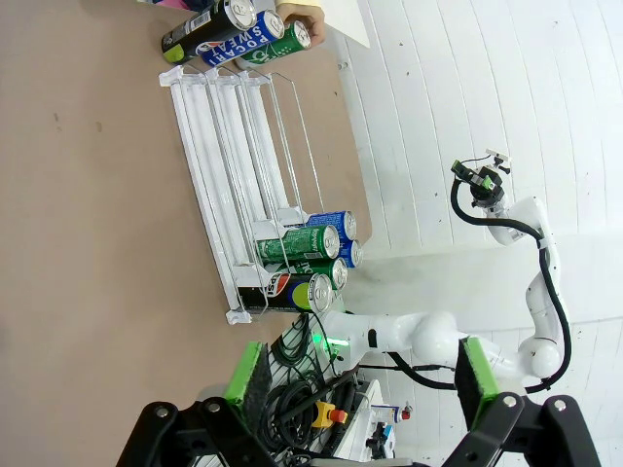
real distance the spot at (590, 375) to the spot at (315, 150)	2367 millimetres
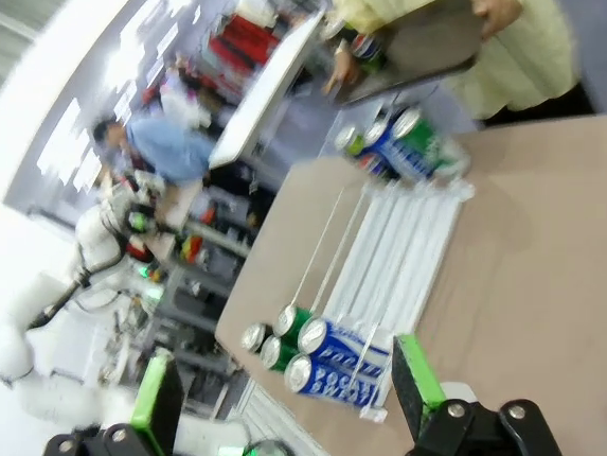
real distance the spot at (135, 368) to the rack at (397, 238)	2672 millimetres
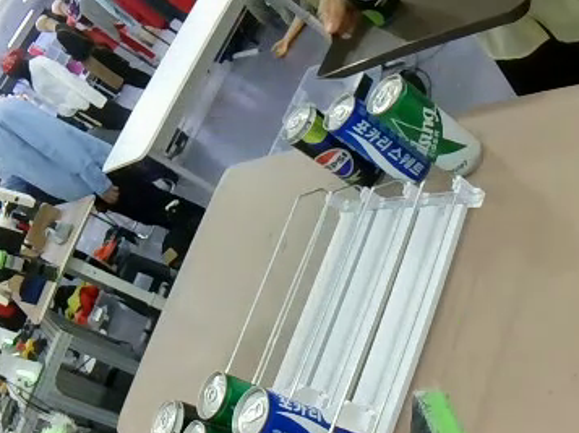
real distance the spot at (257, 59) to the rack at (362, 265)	3738 millimetres
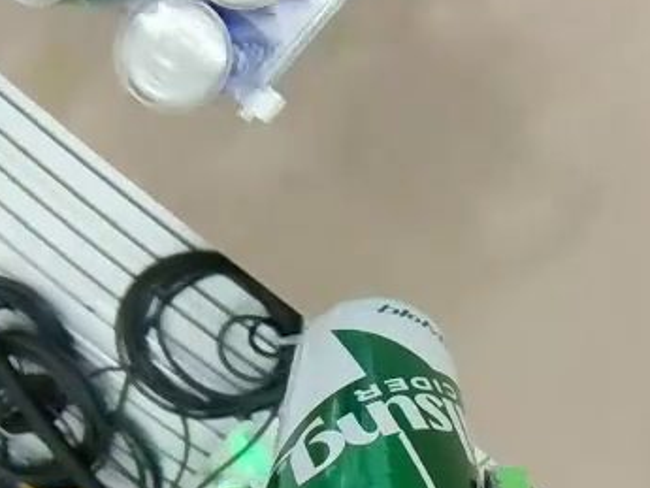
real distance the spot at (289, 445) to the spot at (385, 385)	25 millimetres
